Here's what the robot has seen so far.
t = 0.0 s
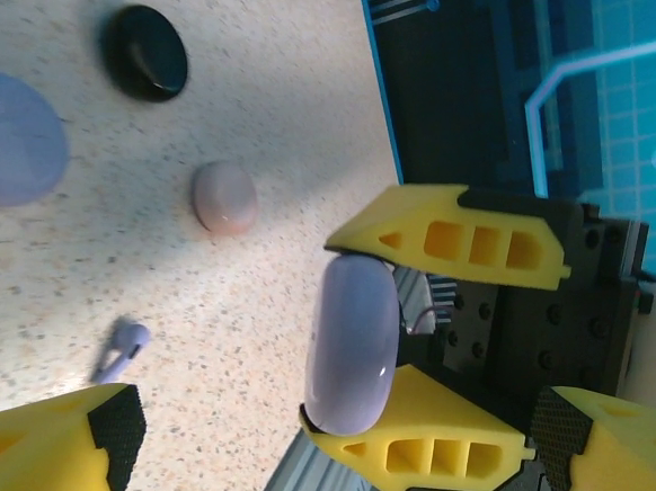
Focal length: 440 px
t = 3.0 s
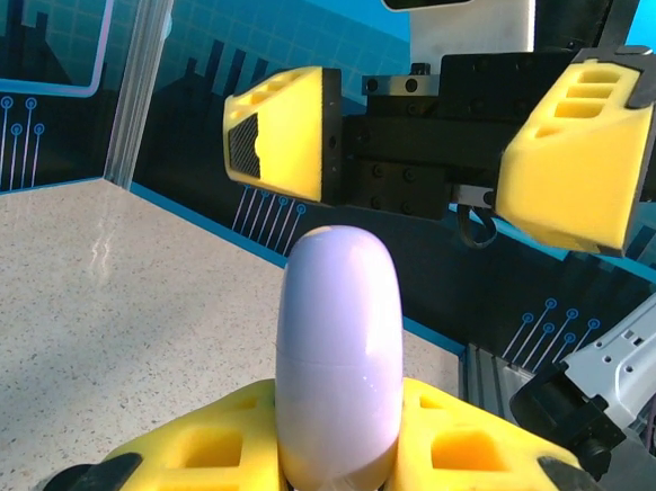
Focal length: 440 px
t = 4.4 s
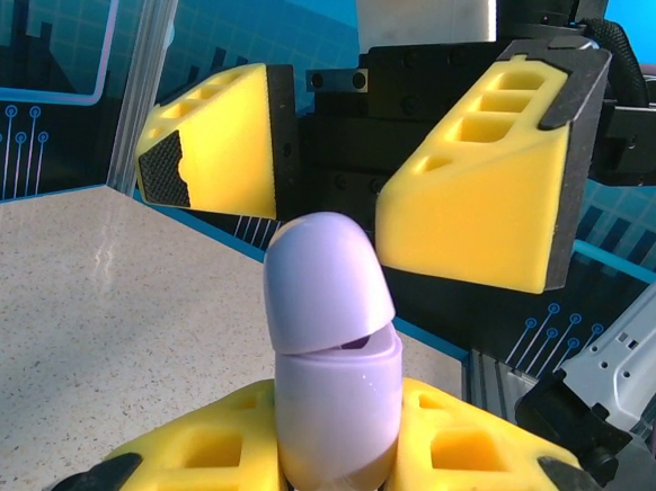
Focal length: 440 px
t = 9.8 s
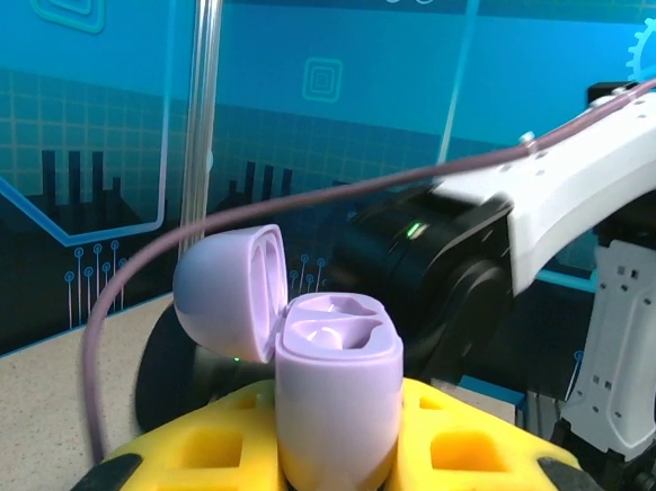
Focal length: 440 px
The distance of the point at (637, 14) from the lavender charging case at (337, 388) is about 31 inches.
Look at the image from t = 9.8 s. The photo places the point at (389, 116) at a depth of 30 inches.
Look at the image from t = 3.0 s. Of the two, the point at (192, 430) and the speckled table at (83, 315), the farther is the speckled table at (83, 315).
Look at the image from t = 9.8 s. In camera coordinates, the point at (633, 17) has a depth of 24 inches.
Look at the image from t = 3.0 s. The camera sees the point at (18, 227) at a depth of 22 inches.
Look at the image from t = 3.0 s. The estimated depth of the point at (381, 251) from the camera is 3 inches.
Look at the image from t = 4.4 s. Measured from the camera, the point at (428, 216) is 3 inches away.
